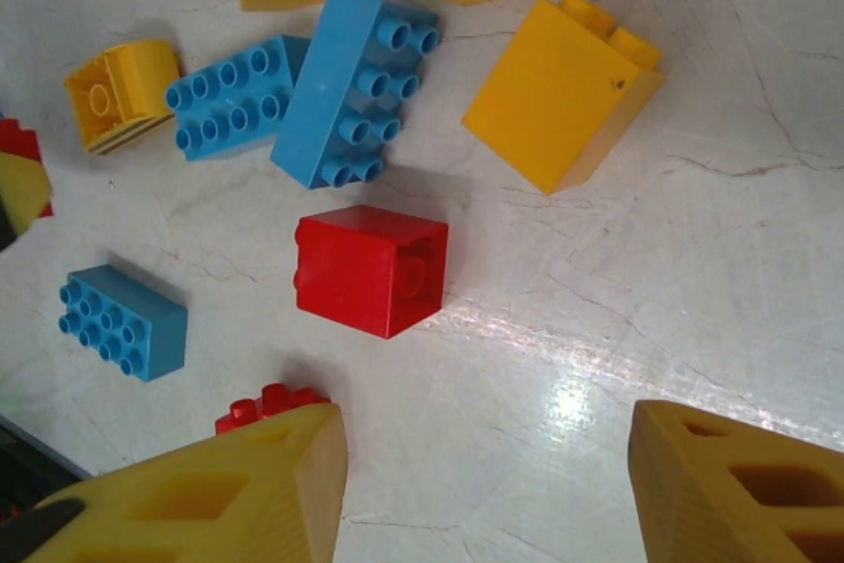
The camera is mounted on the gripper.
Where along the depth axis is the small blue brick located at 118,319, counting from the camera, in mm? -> Roughly 268mm.
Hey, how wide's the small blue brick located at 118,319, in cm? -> I'd say 4cm.
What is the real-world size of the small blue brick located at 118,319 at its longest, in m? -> Estimated 0.07m.
